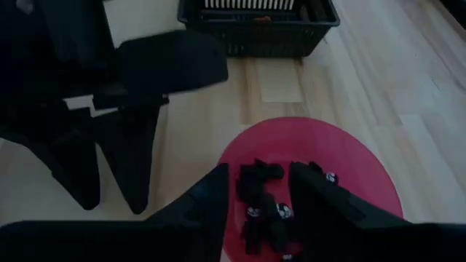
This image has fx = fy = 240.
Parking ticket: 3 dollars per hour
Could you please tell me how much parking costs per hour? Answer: Parking costs 3 dollars per hour.
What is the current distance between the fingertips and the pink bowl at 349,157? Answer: 3.9 inches
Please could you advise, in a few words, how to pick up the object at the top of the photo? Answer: Grip it by its rim.
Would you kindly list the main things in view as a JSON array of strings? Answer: ["black gripper", "dark slatted basket", "round pinkish-red dish", "small black objects", "light wooden surface"]
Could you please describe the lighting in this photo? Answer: The lighting is dim, leaving the dark areas with little visible detail.
